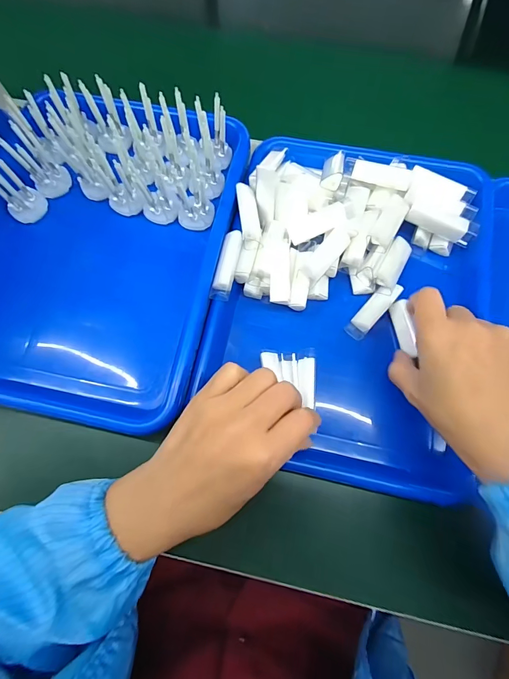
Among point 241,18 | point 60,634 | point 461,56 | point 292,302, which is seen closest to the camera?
point 60,634

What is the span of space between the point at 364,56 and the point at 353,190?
932 millimetres

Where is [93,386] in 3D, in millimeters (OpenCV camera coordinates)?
(-147, 43, 319)

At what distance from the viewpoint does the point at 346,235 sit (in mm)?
330

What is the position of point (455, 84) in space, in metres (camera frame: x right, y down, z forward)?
(0.518, -0.657, 0.902)

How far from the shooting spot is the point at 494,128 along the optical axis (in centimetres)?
88.3

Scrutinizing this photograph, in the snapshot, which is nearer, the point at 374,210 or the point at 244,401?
the point at 244,401

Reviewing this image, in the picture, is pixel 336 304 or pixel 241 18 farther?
pixel 241 18

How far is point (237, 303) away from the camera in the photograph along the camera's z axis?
1.141 feet

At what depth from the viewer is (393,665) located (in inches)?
11.90

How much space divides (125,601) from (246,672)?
107 millimetres

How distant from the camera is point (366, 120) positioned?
106.2 centimetres

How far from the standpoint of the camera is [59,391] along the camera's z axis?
306mm

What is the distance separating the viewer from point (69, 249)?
38.2 cm

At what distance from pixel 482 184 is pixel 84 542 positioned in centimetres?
45.5

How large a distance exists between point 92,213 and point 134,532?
31.7 centimetres

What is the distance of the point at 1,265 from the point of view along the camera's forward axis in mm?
352

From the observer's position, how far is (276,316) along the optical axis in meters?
0.350

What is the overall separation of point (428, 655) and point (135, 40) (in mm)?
1675

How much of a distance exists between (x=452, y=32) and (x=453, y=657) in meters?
1.505

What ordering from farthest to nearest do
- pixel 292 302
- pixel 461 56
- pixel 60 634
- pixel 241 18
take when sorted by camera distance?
1. pixel 241 18
2. pixel 461 56
3. pixel 292 302
4. pixel 60 634

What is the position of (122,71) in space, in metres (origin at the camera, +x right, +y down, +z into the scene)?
(-0.312, -0.633, 0.829)
